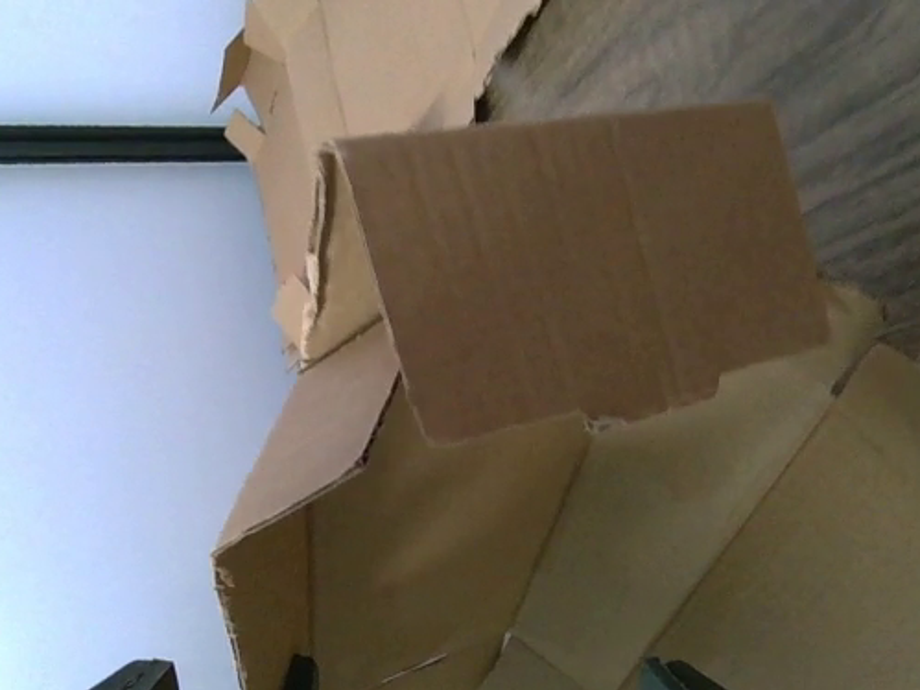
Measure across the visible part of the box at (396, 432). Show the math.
Real size ~ 12.2 cm
Edges: (225, 612), (709, 107)
Size in the image = sqrt((709 - 225)**2 + (612 - 107)**2) = 699 px
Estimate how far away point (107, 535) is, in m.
0.732
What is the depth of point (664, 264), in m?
0.116
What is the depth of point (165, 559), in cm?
74.4
